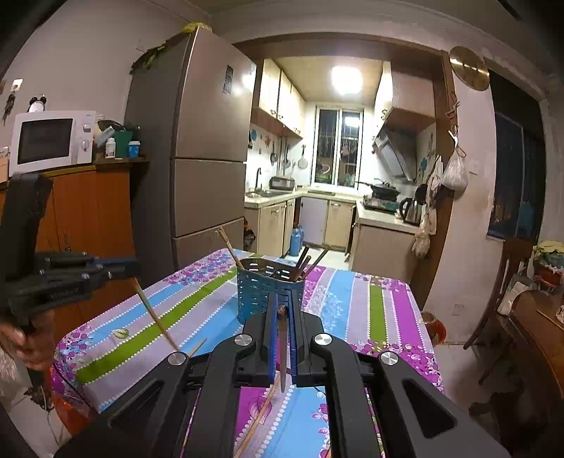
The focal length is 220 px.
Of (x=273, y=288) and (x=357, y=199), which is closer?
(x=273, y=288)

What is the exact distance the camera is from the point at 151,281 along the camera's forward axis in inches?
41.76

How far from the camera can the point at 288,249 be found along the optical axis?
2.830 metres

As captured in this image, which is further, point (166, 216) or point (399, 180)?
point (399, 180)

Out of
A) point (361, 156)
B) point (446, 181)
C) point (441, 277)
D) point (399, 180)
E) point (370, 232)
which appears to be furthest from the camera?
point (361, 156)

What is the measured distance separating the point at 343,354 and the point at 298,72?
2809mm

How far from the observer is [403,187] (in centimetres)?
210.1

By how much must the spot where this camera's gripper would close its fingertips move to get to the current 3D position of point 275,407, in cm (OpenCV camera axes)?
(-1.0, 22.4, 13.6)

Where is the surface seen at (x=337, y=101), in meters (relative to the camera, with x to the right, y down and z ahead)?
(0.901, -2.220, 2.889)

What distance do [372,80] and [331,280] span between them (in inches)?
98.00

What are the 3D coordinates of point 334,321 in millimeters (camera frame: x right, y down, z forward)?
(131, 198, 493)

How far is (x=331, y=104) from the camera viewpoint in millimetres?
2990

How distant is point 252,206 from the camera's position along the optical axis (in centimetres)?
178.8

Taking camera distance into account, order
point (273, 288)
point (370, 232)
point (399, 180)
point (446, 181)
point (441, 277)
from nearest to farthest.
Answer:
point (273, 288) → point (446, 181) → point (441, 277) → point (370, 232) → point (399, 180)

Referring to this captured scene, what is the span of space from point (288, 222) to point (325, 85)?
194.2cm

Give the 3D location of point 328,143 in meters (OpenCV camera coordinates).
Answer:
(0.775, -1.596, 3.275)

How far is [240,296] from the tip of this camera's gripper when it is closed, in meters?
0.347

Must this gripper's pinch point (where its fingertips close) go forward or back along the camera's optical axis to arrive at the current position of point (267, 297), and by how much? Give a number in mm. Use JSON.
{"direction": "forward", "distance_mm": 295}

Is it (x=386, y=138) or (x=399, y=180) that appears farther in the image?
(x=399, y=180)

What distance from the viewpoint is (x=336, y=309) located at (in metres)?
0.546

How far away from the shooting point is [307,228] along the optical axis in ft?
10.427

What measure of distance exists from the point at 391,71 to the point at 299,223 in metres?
2.394

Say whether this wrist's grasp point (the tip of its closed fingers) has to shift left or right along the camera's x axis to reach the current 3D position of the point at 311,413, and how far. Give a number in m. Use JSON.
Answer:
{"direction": "right", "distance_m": 0.045}

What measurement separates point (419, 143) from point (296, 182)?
83.79 inches

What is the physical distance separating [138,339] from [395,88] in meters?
1.946

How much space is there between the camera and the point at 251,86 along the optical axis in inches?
43.29

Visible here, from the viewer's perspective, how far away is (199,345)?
382mm
